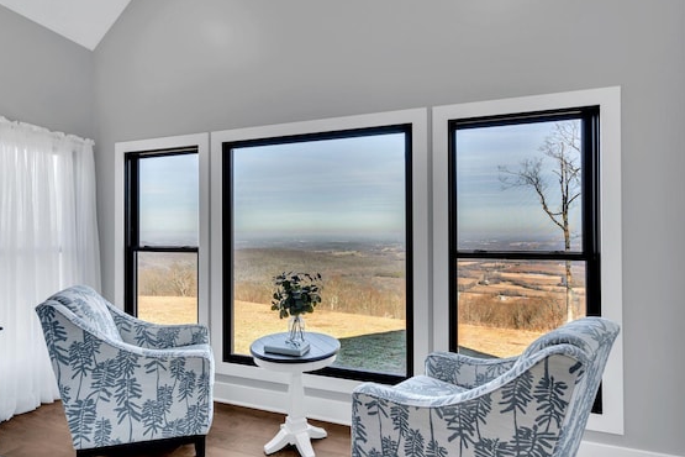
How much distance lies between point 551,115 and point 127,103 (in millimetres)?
3273

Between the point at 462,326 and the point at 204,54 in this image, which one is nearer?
the point at 462,326

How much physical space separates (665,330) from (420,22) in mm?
2238

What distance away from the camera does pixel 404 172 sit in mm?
2946

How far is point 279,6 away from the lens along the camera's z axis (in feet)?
10.4

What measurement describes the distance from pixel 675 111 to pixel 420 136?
1.31 metres

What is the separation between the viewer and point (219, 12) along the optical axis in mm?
3367

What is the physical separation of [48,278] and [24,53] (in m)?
1.75

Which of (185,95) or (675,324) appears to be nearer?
(675,324)

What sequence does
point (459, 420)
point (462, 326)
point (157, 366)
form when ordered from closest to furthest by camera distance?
point (459, 420) < point (157, 366) < point (462, 326)

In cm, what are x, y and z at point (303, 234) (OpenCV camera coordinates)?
(-29, 4, 323)

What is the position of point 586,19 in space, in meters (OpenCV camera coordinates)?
(1.35, -1.16, 2.51)

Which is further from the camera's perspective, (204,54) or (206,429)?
(204,54)

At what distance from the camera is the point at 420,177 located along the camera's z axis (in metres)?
2.82

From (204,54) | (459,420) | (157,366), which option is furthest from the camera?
(204,54)

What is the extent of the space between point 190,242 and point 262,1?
193 cm

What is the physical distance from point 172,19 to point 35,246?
82.2 inches

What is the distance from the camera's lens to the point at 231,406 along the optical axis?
3275 millimetres

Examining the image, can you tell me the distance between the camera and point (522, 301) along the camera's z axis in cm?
272

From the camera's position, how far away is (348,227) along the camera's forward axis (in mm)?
3105

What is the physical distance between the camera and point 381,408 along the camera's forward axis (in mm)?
1865

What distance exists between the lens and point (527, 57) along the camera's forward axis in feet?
8.58

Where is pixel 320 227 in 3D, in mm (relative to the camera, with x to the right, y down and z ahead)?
(-163, -4, 3183)
